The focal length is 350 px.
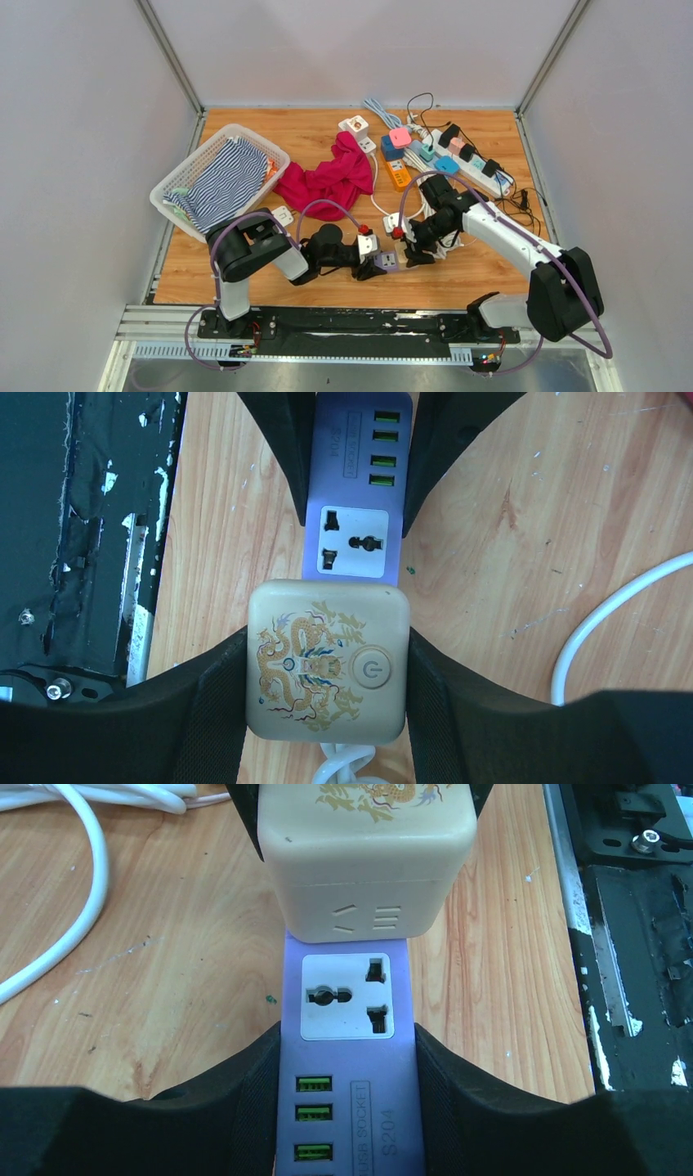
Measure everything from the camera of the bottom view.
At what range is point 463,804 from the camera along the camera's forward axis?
87 millimetres

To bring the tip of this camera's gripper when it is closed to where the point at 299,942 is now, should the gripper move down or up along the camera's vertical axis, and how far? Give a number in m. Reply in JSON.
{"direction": "up", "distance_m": 0.035}

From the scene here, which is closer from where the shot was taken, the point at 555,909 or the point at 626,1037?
the point at 626,1037

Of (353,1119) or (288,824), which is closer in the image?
(288,824)

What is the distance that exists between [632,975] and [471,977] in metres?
0.088

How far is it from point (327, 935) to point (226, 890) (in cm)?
10.4

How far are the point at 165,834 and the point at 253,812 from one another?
0.157 meters

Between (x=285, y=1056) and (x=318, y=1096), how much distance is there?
0.018 metres

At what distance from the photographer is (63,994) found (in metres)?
0.170

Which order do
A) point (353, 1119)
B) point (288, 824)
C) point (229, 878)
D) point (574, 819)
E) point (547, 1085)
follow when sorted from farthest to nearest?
point (574, 819)
point (229, 878)
point (547, 1085)
point (353, 1119)
point (288, 824)

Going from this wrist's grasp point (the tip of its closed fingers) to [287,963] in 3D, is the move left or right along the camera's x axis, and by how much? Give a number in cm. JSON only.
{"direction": "left", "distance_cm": 2.4}

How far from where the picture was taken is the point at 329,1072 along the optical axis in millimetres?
121

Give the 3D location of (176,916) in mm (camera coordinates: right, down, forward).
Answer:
(-96, -37, 191)

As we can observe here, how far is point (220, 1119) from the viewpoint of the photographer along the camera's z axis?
71 mm

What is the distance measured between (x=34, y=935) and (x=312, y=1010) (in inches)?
6.52

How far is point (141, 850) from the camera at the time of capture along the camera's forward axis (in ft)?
0.688

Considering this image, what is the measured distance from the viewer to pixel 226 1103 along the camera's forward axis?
0.245ft

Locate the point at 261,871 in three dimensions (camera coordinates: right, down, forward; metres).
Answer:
(-0.053, -0.066, 0.206)

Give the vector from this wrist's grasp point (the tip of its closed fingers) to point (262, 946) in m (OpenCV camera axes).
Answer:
(-0.046, -0.038, 0.036)

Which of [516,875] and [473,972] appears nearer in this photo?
[473,972]

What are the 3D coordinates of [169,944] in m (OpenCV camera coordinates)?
(-0.096, -0.021, 0.184)

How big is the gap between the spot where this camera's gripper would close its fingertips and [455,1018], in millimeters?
55

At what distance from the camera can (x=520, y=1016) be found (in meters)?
0.174

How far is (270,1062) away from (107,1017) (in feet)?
0.352

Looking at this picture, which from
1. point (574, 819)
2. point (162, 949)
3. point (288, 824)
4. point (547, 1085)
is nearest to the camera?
point (288, 824)

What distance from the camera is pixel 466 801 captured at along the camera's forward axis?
3.43 inches

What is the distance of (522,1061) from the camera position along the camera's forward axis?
164 mm
